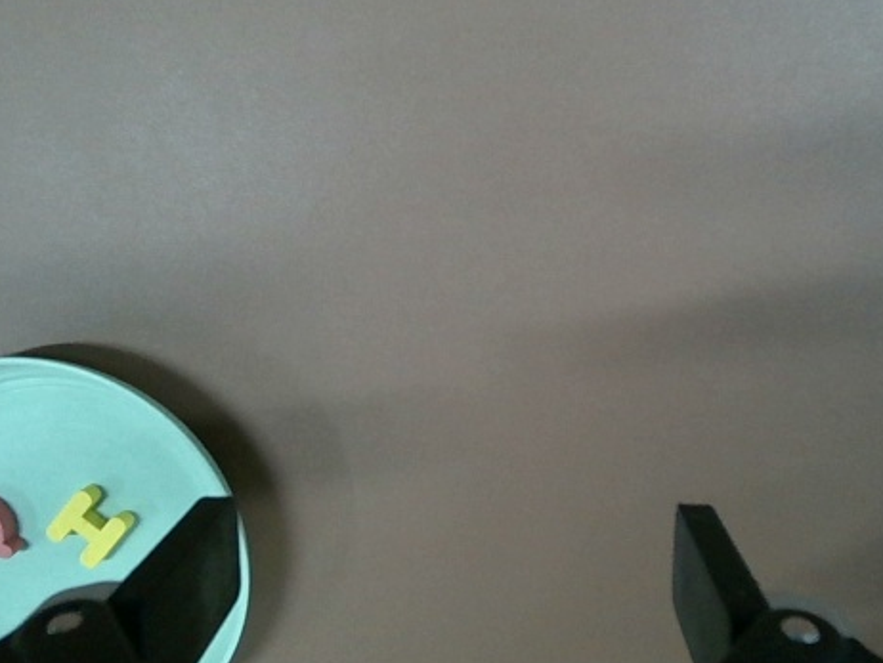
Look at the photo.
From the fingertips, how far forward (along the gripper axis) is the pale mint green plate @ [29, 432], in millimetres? 189
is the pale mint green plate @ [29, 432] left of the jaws yes
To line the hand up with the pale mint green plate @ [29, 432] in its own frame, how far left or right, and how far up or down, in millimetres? left 221 / down 38
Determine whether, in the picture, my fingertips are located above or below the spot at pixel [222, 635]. above
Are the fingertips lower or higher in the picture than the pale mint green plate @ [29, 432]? lower
